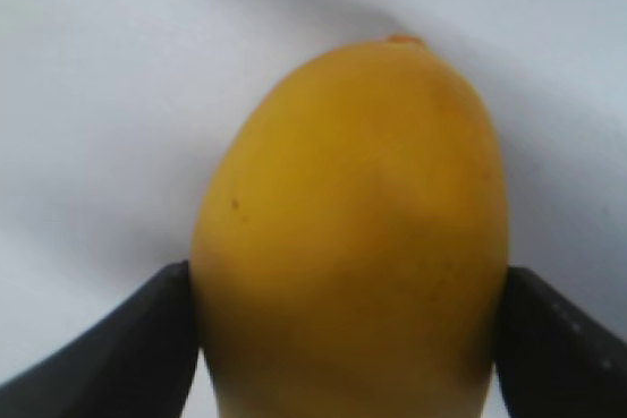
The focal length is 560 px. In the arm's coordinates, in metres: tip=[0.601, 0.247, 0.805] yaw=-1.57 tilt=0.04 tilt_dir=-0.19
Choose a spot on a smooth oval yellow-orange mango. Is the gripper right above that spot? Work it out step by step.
Smooth oval yellow-orange mango: pixel (356, 246)
Where the gripper would land: (344, 305)
Error right in the image ≈ 0.001 m
Error up in the image ≈ 0.026 m
Image right, in the arm's axes = (cos(yaw), sin(yaw)) = (cos(-1.57), sin(-1.57)) = (0.001, -1.000)
Image up, in the arm's axes = (-sin(yaw), cos(yaw)) = (1.000, 0.001)
Move = error right × image right + error up × image up = 0.001 × (0.001, -1.000) + 0.026 × (1.000, 0.001) = (0.026, -0.001) m
Goal = tip + move = (0.601, 0.247) + (0.026, -0.001) = (0.627, 0.246) m
Distance to move = √(0.026² + (-0.001)²) = 0.026 m
Lined up (within 0.02 m)? 0.026 ≥ 0.02, so no
